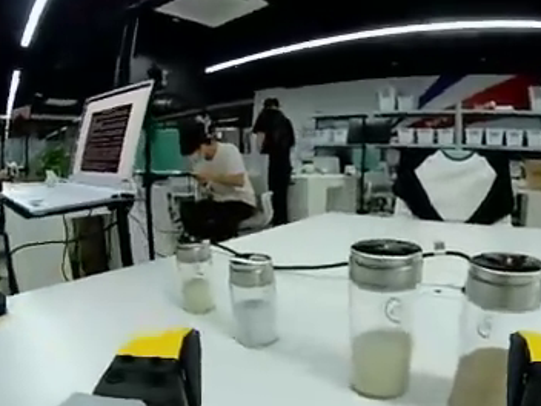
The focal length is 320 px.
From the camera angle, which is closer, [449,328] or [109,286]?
[449,328]

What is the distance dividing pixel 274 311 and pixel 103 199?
1.467 feet

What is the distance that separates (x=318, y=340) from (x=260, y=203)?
7.695 feet

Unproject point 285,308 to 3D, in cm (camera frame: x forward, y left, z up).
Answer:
(39.7, -1.4, -13.3)

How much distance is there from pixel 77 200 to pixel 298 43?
12.745 feet

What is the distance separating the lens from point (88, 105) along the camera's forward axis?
81.3 centimetres

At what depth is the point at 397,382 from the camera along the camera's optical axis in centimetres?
20.7

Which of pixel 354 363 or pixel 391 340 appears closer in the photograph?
pixel 391 340

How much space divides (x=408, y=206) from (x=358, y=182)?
3.094 meters

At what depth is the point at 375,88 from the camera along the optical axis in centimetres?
461.1

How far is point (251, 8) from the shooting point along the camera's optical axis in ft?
9.554

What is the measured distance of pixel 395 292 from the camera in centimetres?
19.8

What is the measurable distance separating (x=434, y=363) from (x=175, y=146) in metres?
1.779

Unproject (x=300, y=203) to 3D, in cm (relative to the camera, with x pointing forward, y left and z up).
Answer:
(353.7, -32.6, -0.8)

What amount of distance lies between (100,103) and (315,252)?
0.681 metres

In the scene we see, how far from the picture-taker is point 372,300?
0.205m

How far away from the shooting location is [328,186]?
3767 mm

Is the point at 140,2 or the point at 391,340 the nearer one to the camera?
the point at 391,340

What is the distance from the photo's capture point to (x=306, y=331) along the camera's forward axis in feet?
1.102

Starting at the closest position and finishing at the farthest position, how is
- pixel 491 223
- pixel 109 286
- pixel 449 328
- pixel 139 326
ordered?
pixel 449 328, pixel 139 326, pixel 109 286, pixel 491 223

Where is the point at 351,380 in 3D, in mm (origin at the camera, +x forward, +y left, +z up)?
(236, -58, -149)

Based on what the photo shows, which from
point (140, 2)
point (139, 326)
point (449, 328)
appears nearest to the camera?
point (449, 328)

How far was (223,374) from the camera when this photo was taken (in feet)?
0.856
